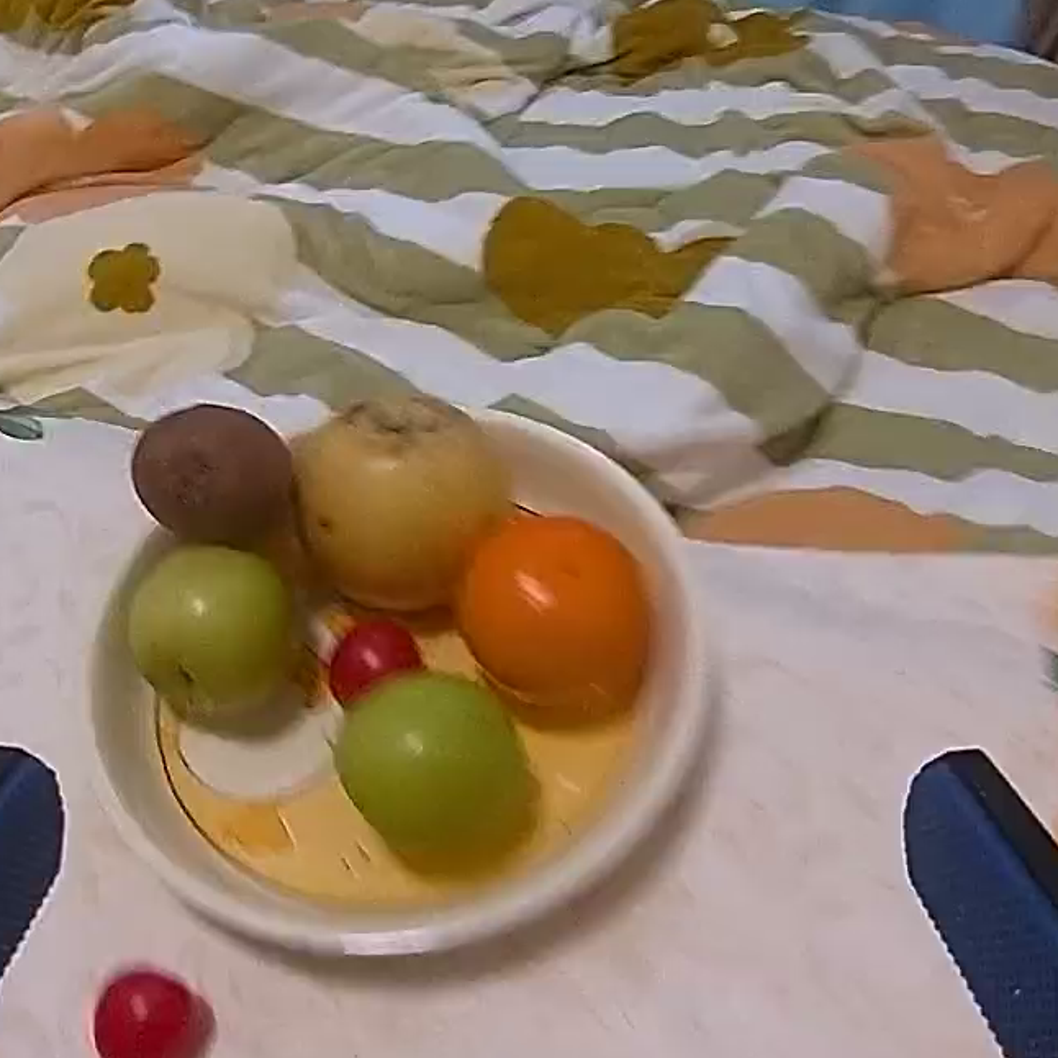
### Does dragging the kiwi rightward take it away from the middle of the image? Format: JSON
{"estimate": "no"}

### If the yellow apple should be pushed toward the kiwi, do the fingers go on its left or right side in the camera image? Format: JSON
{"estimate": "right"}

